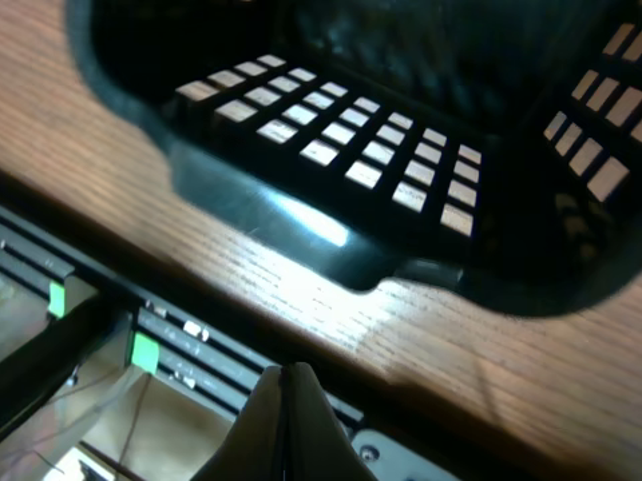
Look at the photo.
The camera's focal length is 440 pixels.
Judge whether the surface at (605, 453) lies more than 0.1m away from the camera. Yes.
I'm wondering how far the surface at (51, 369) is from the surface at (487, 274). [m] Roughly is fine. Best guess: 0.19m.
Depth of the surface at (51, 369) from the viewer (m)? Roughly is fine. Estimated at 0.19m.
